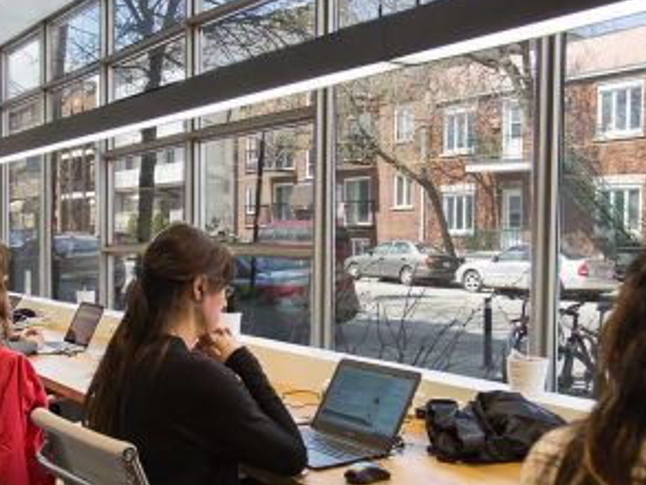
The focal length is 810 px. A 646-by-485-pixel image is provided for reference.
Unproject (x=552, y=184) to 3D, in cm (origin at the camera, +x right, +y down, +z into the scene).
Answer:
(78, -20, 277)

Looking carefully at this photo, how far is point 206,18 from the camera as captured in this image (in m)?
4.60

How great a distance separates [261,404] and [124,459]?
0.50 meters

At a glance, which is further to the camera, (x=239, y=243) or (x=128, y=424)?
(x=239, y=243)

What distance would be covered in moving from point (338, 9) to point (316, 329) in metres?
1.48

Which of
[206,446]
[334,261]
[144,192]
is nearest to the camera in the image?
[206,446]

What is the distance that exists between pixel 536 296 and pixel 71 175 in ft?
15.5

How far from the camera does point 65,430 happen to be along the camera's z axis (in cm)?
179

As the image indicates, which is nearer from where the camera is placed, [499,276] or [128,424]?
[128,424]

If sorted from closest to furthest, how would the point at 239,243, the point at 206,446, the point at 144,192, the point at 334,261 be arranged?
the point at 206,446, the point at 334,261, the point at 239,243, the point at 144,192

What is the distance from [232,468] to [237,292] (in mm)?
2557

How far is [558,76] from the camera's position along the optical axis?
2.77 m

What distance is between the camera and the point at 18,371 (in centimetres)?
264

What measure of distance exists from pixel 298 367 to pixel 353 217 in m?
0.71

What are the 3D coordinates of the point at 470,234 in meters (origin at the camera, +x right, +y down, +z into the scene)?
(0.56, -0.03, 3.10)

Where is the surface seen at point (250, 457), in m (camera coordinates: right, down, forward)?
(-0.17, 0.49, 1.84)

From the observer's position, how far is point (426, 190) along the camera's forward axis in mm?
3286

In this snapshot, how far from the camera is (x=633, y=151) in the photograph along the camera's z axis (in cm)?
260

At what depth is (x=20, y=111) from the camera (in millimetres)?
7383

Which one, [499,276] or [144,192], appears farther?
[144,192]

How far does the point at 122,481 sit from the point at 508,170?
1.81m

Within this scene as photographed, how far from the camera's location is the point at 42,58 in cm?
697

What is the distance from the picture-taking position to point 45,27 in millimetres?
6908
